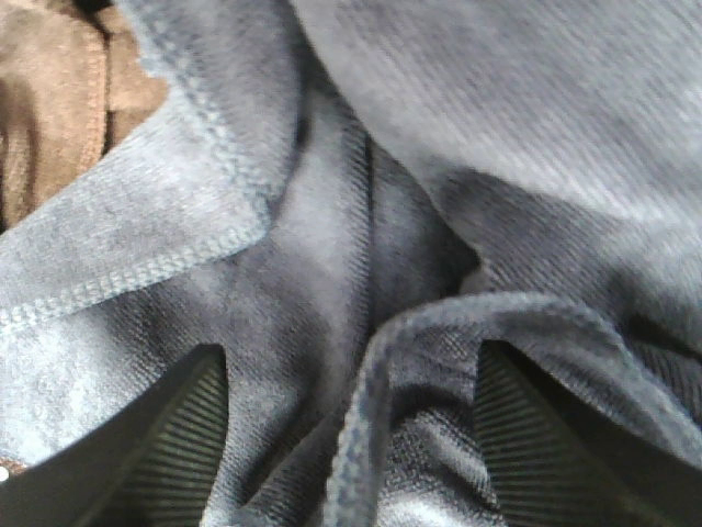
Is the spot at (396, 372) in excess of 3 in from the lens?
yes
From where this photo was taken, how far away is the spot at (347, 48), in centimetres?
~9 cm
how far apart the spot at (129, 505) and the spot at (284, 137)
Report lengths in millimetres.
~68 mm
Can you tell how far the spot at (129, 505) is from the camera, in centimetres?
~7 cm
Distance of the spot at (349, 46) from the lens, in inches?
~3 in
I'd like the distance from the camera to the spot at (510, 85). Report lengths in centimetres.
~9 cm
